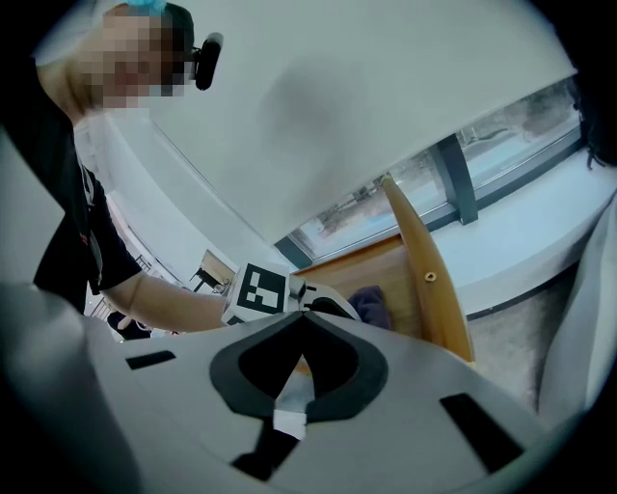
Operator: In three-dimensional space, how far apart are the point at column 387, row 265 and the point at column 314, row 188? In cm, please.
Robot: 37
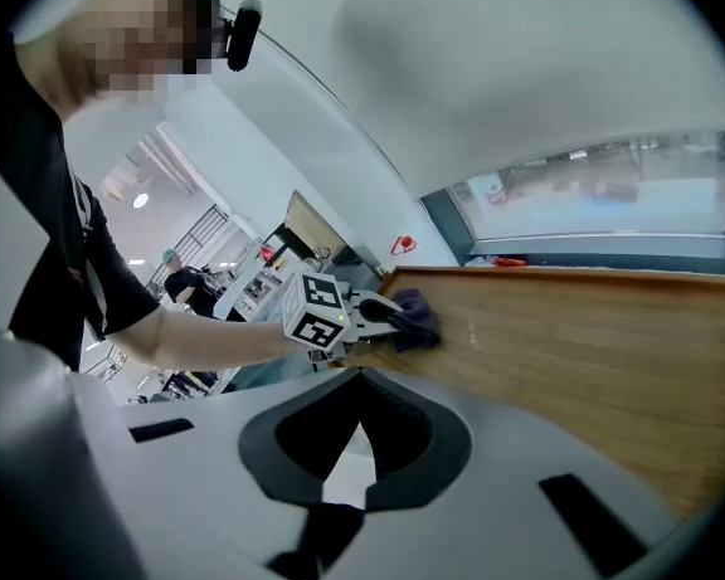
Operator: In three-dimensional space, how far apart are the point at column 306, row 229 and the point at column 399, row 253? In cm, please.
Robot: 33
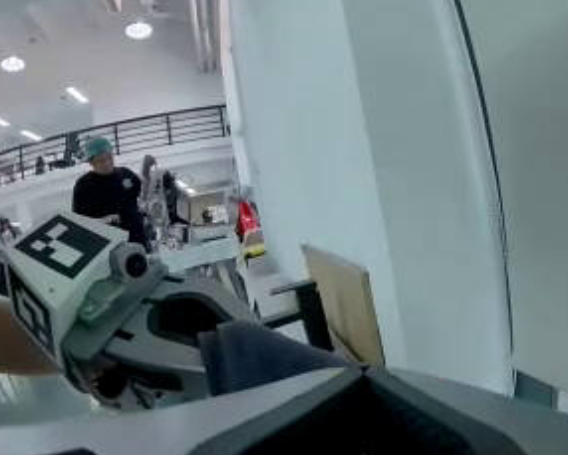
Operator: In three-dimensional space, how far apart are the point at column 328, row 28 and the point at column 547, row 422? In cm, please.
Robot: 61
